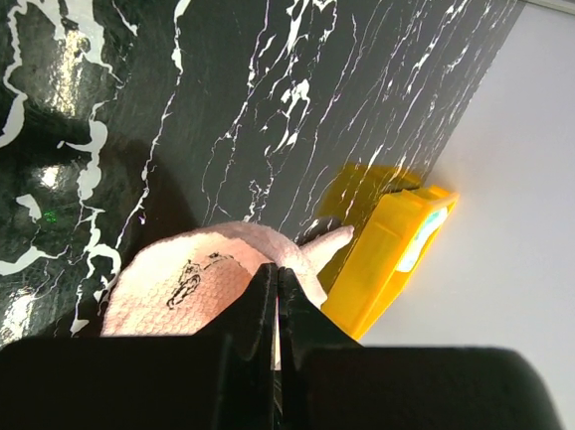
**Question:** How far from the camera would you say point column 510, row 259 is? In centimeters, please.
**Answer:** Roughly 74.7 centimeters.

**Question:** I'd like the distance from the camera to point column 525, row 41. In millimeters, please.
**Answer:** Roughly 699 millimeters.

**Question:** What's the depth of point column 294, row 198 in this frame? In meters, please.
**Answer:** Roughly 0.280 meters.

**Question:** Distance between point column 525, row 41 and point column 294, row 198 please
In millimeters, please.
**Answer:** Roughly 665 millimeters.

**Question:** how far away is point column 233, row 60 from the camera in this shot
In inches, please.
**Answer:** Roughly 6.2 inches.

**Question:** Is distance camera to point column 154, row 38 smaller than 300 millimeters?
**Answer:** Yes.

